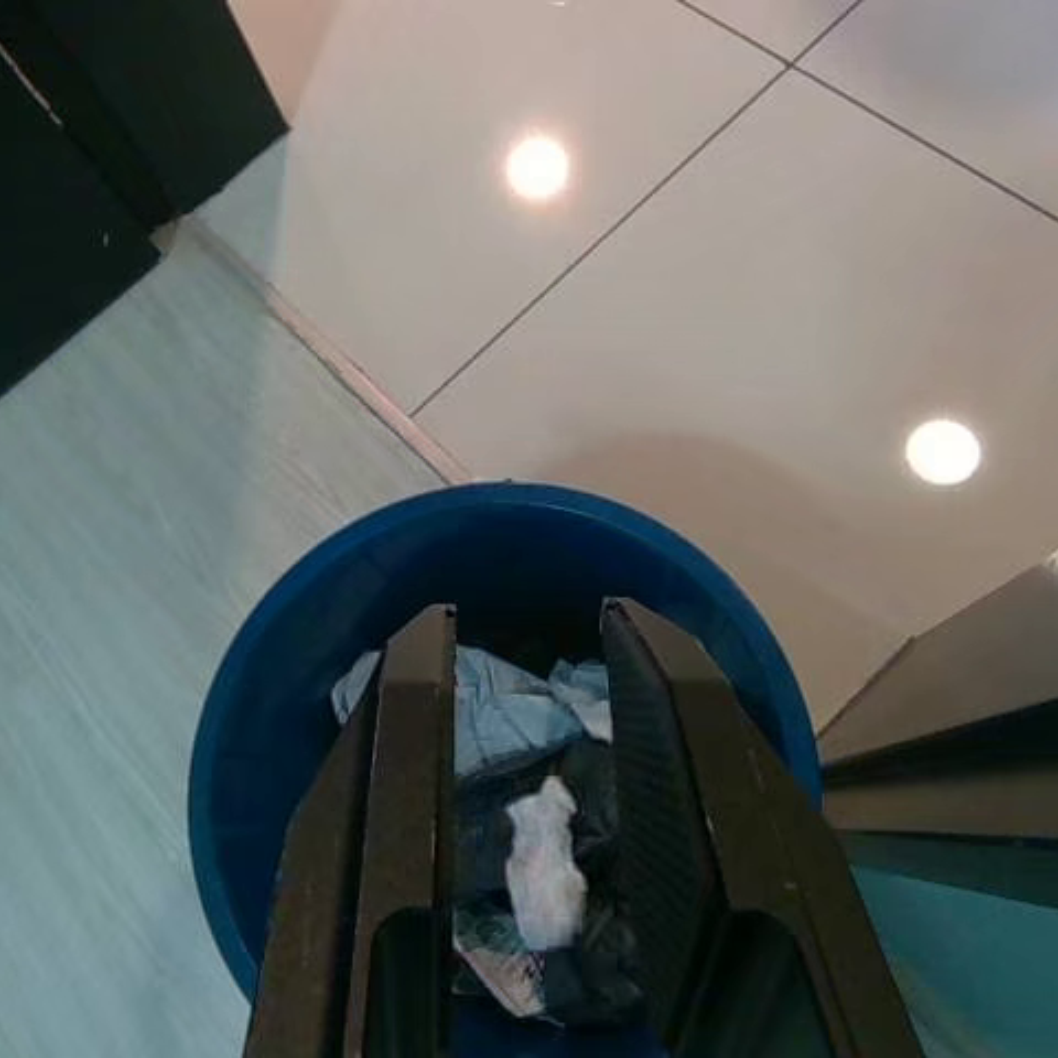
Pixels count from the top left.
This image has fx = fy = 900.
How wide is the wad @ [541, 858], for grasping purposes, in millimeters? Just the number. 35
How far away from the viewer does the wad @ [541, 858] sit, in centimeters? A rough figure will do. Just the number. 44
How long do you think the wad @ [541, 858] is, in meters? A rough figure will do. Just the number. 0.07
